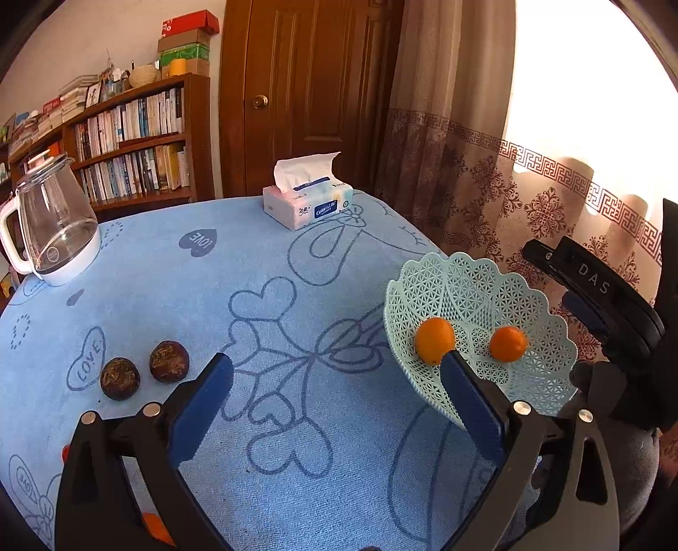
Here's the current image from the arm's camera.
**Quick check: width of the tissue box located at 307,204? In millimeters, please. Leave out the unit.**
130

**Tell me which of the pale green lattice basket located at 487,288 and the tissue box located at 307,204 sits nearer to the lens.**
pale green lattice basket

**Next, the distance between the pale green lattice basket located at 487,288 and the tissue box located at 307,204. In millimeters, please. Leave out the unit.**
278

